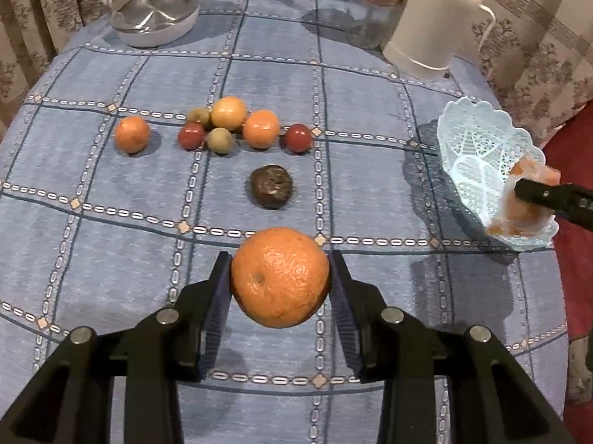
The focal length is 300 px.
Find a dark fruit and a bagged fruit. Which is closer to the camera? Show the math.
Dark fruit: pixel (272, 186), depth ~ 27.4 cm
Bagged fruit: pixel (526, 173), depth ~ 19.7 cm
Compare the depths: 19.7 < 27.4
Answer: bagged fruit
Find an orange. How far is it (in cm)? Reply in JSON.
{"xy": [279, 275], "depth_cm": 10.2}
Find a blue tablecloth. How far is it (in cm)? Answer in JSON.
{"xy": [87, 230], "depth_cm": 24.8}
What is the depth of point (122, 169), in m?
0.286
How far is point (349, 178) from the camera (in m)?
0.313
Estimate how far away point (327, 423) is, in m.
0.184
